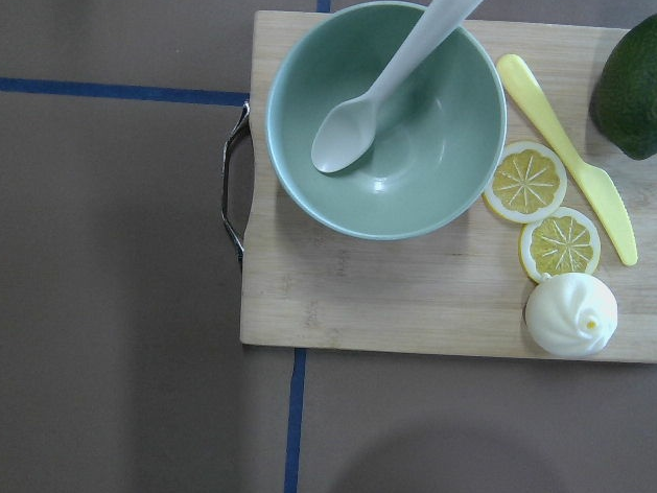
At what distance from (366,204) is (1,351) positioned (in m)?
0.291

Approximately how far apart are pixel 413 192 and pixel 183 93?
183 mm

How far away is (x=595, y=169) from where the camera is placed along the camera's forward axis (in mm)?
348

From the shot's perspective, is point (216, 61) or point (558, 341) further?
point (216, 61)

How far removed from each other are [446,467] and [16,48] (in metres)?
0.445

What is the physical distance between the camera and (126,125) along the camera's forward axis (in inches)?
13.91

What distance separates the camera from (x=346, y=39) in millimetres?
293

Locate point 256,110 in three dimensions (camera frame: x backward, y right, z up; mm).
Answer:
(-343, -51, 97)

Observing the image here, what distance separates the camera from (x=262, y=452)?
0.361 metres

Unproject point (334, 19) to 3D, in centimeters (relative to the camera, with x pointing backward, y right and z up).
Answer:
(-27.6, 0.4, 13.0)

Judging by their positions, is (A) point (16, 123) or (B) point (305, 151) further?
(A) point (16, 123)

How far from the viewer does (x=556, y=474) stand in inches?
14.27

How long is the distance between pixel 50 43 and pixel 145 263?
6.93 inches

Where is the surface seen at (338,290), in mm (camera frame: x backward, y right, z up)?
(-349, 8, -32)

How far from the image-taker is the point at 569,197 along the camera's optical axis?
350 mm

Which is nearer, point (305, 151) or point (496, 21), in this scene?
point (305, 151)

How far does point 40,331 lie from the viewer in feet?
1.172

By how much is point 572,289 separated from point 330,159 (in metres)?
0.184

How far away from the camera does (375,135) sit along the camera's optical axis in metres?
0.329

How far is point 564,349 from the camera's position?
326 millimetres

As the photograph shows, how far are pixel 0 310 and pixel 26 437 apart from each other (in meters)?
0.097
